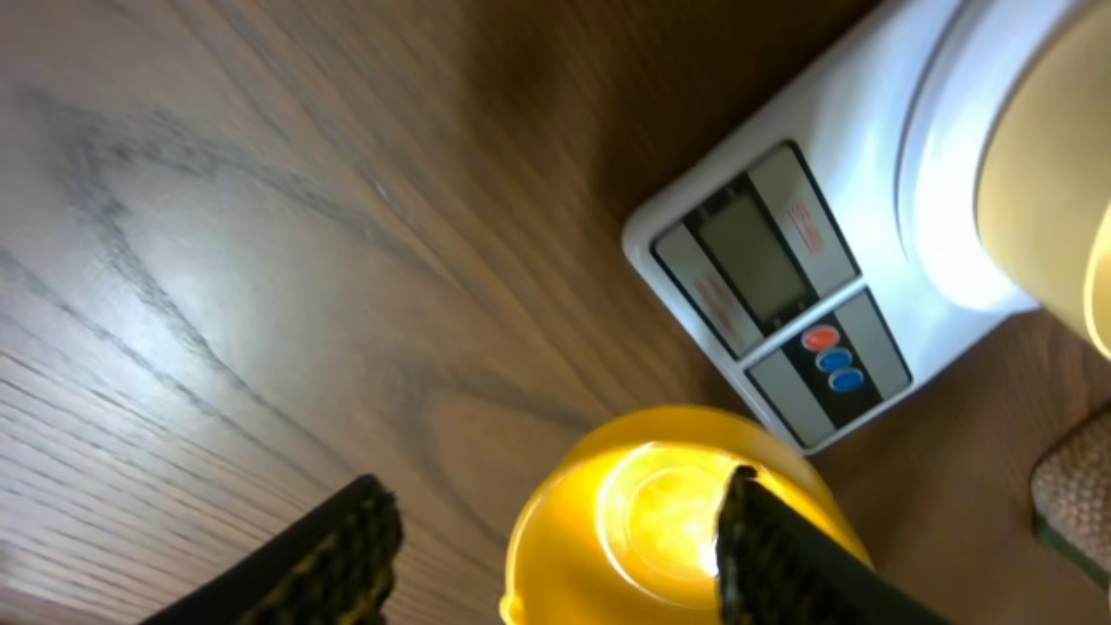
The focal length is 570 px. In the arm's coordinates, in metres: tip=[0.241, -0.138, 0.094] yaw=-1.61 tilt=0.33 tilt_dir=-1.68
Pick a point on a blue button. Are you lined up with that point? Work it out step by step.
Blue button: pixel (846, 379)
Where the gripper would land: (453, 274)
Error right in the image ≈ 0.154 m
Error up in the image ≈ -0.058 m
Image right, in the arm's axes = (cos(yaw), sin(yaw)) = (cos(-1.61), sin(-1.61)) = (-0.039, -0.999)
Image up, in the arm's axes = (-sin(yaw), cos(yaw)) = (0.999, -0.039)
Move = error right · image right + error up · image up = 0.154 · (-0.039, -0.999) + (-0.058) · (0.999, -0.039) = (-0.064, -0.152) m
New position = tip + move = (0.241, -0.138) + (-0.064, -0.152) = (0.177, -0.290) m
Distance to move = √((-0.064)² + (-0.152)²) = 0.165 m
Lined up (within 0.02 m)? 0.165 ≥ 0.02, so no
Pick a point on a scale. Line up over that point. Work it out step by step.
Scale: pixel (804, 249)
Where the gripper would land: (453, 274)
Error right in the image ≈ 0.117 m
Error up in the image ≈ 0.005 m
Image right, in the arm's axes = (cos(yaw), sin(yaw)) = (cos(-1.61), sin(-1.61)) = (-0.039, -0.999)
Image up, in the arm's axes = (-sin(yaw), cos(yaw)) = (0.999, -0.039)
Move = error right · image right + error up · image up = 0.117 · (-0.039, -0.999) + 0.005 · (0.999, -0.039) = (0.000, -0.117) m
New position = tip + move = (0.241, -0.138) + (0.000, -0.117) = (0.241, -0.255) m
Distance to move = √(0.000² + (-0.117)²) = 0.117 m
Already lined up (within 0.02 m)? 0.117 ≥ 0.02, so no
